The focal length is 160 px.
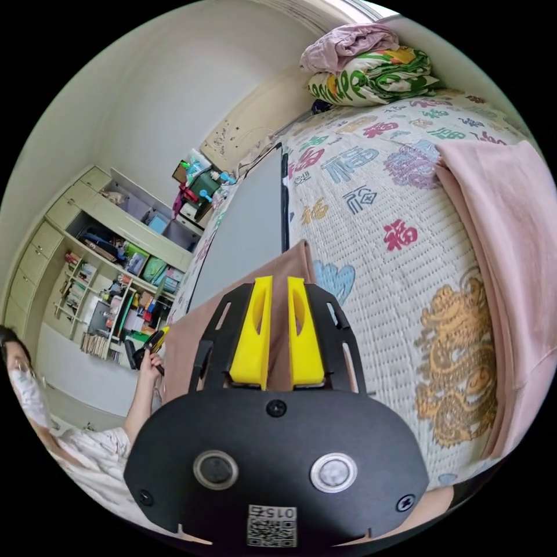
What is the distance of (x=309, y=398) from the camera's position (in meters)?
0.05

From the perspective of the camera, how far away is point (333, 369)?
0.06 m

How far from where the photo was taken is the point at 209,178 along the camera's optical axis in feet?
5.70

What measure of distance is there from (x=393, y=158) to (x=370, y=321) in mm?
353

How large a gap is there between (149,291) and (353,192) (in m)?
2.75

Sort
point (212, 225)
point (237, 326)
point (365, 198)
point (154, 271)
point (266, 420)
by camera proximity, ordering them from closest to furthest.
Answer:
1. point (266, 420)
2. point (237, 326)
3. point (365, 198)
4. point (212, 225)
5. point (154, 271)

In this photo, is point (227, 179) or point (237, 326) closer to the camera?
point (237, 326)

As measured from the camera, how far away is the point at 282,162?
2.197 feet

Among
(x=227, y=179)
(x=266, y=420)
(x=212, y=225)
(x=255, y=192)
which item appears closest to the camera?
(x=266, y=420)

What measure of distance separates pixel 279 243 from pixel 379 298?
232 millimetres

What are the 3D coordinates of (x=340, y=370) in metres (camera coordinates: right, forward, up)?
(0.026, 0.060, -0.037)

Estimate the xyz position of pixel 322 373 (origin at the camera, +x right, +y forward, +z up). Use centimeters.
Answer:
(1.8, 6.0, -3.7)

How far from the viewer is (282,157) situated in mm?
737

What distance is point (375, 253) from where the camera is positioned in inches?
7.93

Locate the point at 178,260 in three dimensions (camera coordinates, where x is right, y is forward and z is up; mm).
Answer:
(-1728, 2505, 385)

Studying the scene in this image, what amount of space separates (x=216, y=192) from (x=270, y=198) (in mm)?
1483

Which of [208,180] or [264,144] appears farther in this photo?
[208,180]

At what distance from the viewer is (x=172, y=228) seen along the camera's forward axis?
2.64 meters

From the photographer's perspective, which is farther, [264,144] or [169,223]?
[169,223]

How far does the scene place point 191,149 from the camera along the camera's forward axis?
1573 mm

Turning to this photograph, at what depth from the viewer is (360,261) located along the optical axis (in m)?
0.21

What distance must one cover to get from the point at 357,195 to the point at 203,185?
211.2 cm

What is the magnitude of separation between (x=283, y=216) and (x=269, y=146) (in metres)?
1.43
